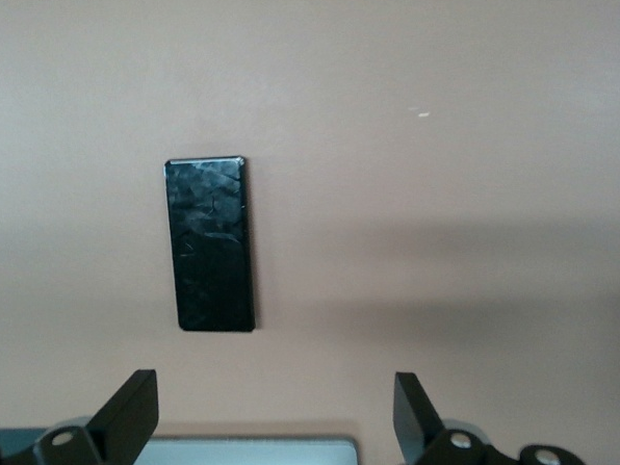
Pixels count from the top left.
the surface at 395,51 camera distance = 32.3 centimetres
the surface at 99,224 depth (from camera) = 37.6 centimetres
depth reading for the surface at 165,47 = 34.2 centimetres
